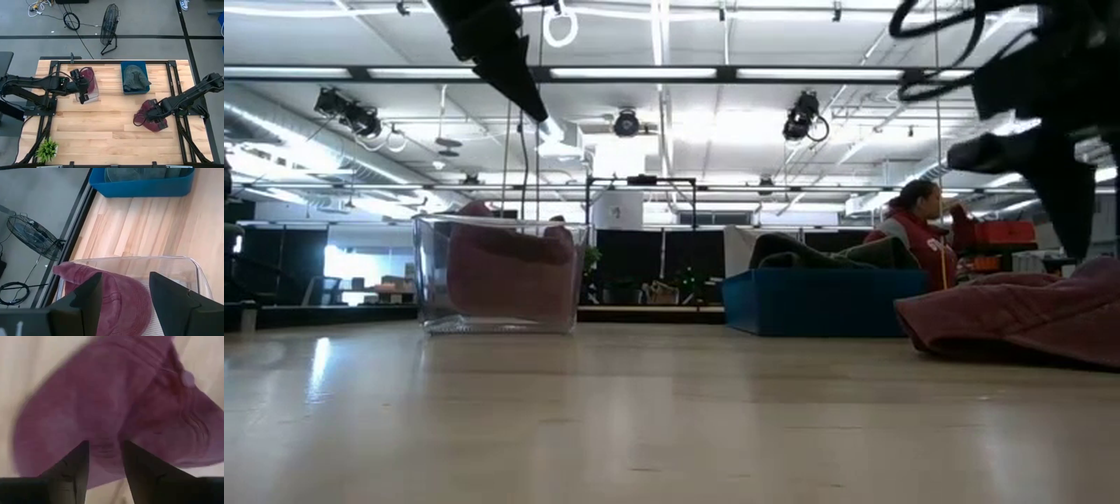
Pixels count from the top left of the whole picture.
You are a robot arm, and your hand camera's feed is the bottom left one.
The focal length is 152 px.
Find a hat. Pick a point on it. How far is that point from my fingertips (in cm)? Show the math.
Where the fingertips would meet: at (108, 446), depth ≈ 10.9 cm
Hat: at (132, 406), depth ≈ 15.3 cm
Forward = object depth - fingertip depth = 15.3 - 10.9 = 4.4 cm
Right of the fingertips ≈ 2.9 cm
Down from the fingertips ≈ -3.3 cm
Straight-line distance = √(forward² + right² + down²) = √(4.4² + 2.9² + (-3.3)²) = 6.2 cm
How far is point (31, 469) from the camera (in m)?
0.14
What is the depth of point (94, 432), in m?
0.15
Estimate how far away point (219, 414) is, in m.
0.15
